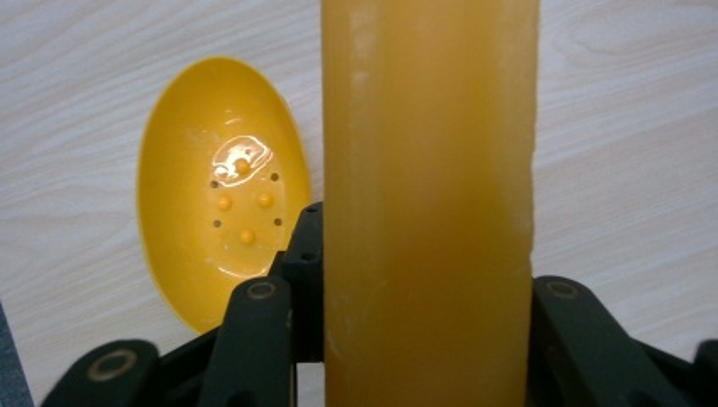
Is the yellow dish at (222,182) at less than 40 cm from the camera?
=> yes
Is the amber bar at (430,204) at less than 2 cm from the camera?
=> no
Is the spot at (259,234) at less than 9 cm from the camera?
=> no
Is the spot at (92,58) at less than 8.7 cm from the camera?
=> no
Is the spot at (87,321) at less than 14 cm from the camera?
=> no
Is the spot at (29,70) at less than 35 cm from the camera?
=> yes
